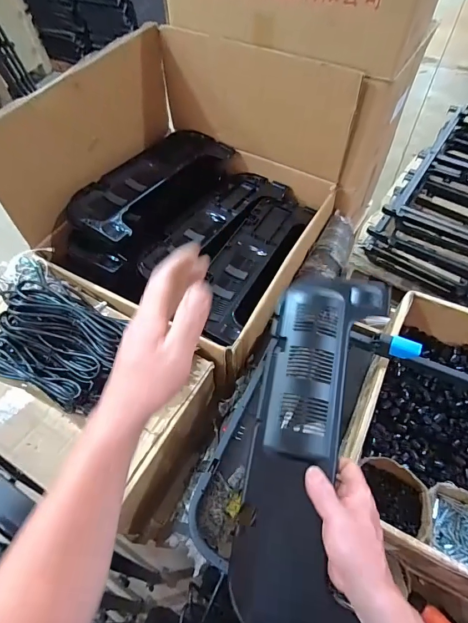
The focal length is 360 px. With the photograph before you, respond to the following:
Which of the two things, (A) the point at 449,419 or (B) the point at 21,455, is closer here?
(B) the point at 21,455

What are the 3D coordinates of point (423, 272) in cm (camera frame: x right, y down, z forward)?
(88.3, -18.0, 173.3)

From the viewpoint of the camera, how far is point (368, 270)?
1840 millimetres

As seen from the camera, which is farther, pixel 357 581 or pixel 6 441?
pixel 6 441

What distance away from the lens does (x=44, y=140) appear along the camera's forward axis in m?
0.752

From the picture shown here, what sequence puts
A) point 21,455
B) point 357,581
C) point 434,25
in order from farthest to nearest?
point 434,25
point 21,455
point 357,581

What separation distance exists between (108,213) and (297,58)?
0.529m

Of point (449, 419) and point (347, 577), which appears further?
point (449, 419)

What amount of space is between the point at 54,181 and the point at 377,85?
0.712 metres

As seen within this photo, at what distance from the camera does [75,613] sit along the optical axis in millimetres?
293

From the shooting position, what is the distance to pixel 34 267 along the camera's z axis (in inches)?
31.34

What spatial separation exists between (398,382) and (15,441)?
825 mm

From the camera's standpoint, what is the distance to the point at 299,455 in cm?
46.8

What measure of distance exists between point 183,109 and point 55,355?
755 mm

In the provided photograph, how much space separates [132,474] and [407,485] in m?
0.556

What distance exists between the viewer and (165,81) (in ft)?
3.251

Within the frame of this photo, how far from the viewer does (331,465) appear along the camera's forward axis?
456 millimetres

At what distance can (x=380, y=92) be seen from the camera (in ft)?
2.559

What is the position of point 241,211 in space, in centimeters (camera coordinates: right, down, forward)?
(2.0, -26.3, 97.7)

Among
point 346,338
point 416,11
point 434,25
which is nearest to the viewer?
point 346,338

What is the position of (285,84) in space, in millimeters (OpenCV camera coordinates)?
(115, -513, 859)

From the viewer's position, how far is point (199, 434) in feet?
2.582

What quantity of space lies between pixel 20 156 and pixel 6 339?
35.9 cm
